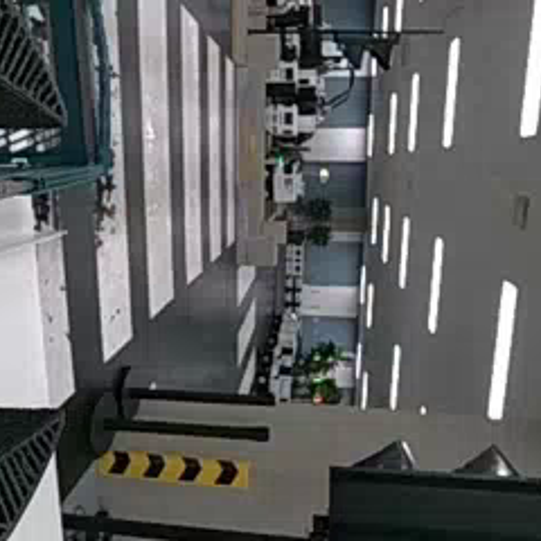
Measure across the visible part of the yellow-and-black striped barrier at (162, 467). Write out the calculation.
Real size ≈ 77.0 cm
Edges: (100, 462), (248, 475)
Size in the image = √((248 - 100)² + (475 - 462)²) = 149 px
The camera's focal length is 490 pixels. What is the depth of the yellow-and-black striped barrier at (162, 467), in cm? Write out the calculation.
Depth = focal length · real size / size in the image = 490 · 77.0 / 149 = 253.2 cm
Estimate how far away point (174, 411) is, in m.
3.12
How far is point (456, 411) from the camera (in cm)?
523.4
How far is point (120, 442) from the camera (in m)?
2.62
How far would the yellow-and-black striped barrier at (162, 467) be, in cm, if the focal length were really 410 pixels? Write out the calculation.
Depth = focal length · real size / size in the image = 410 · 77.0 / 149 = 211.9 cm
